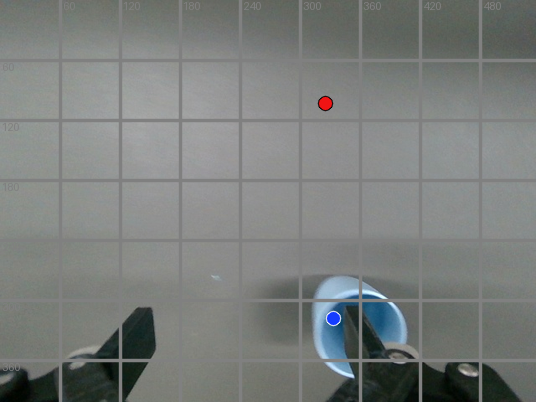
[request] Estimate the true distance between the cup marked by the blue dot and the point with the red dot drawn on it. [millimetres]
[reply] about 246 millimeters
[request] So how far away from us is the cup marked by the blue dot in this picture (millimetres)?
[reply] about 376 millimeters
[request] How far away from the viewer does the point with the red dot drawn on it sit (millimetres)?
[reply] about 363 millimeters
